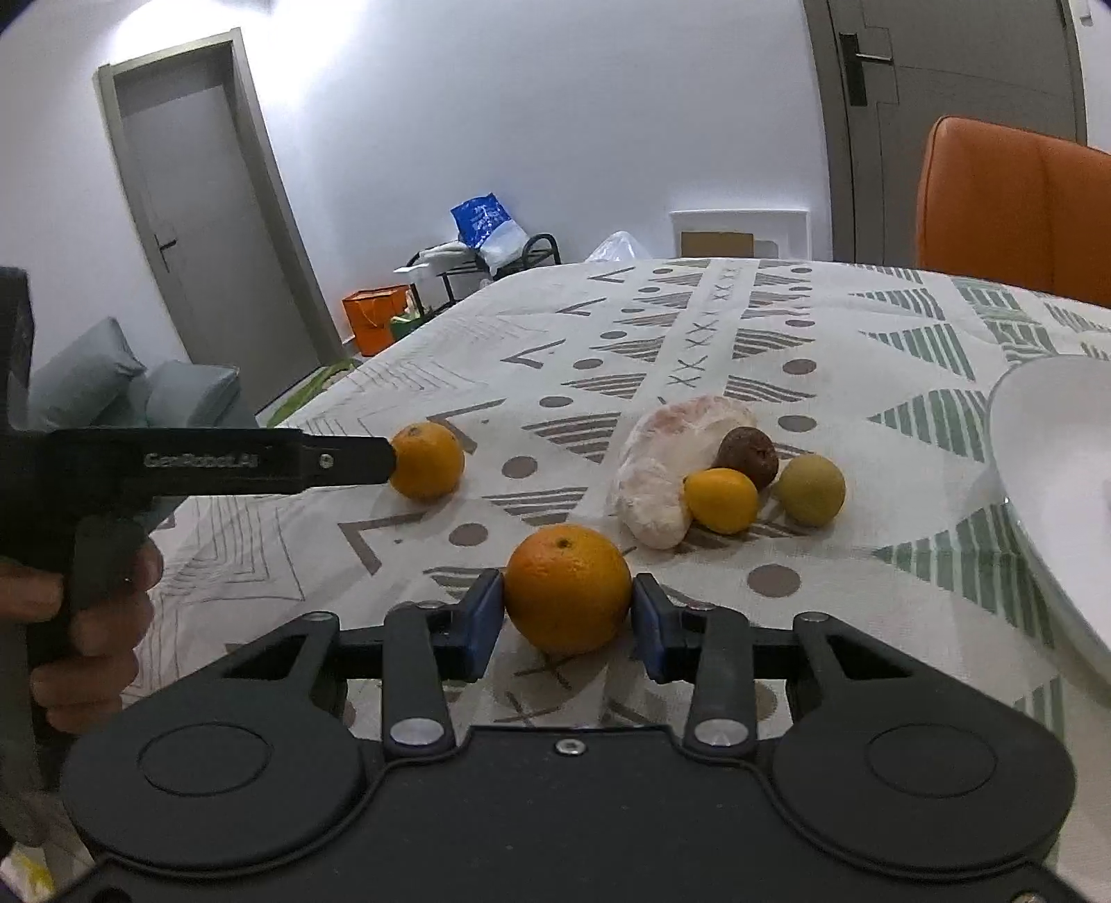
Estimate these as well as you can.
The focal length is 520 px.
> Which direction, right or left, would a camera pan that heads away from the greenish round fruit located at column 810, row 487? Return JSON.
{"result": "left"}
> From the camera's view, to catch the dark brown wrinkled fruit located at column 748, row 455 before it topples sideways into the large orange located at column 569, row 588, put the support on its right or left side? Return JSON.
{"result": "left"}
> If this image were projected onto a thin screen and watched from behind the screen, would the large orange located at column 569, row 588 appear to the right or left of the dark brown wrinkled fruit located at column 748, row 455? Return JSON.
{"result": "right"}
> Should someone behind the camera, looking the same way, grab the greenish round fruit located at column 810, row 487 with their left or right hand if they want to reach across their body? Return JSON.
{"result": "left"}
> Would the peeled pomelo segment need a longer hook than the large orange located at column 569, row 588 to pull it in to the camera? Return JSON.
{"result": "yes"}
